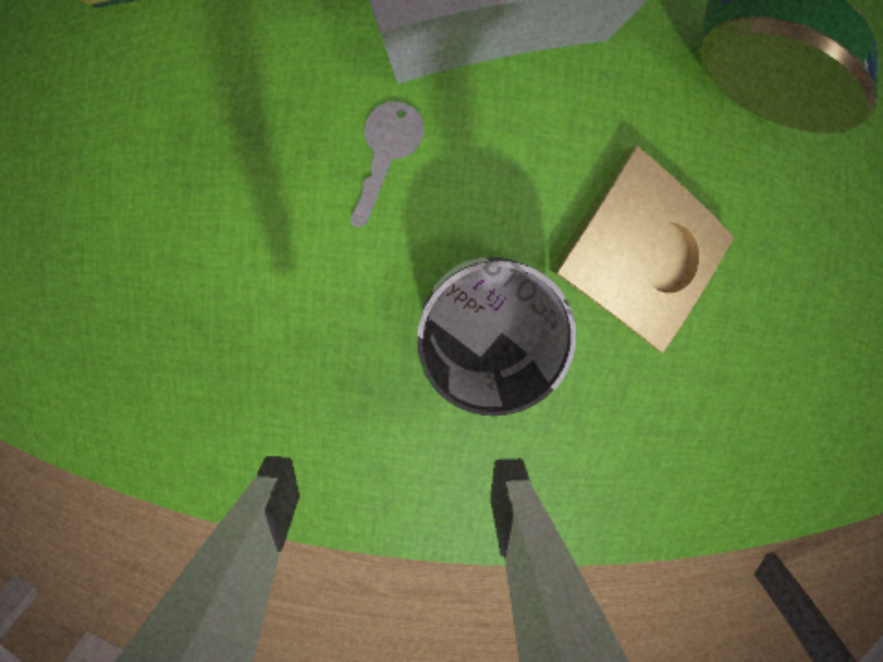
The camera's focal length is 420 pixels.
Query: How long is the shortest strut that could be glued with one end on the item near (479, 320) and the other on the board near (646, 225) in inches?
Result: 0.3in.
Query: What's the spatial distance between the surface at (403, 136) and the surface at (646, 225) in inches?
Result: 4.3in.
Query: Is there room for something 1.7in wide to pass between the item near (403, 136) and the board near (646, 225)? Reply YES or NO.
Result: YES.
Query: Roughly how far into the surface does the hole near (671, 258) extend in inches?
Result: 0.4in.
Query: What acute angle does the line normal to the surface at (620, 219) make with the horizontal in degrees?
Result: 90 degrees.
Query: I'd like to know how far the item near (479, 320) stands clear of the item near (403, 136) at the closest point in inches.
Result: 1.6in.
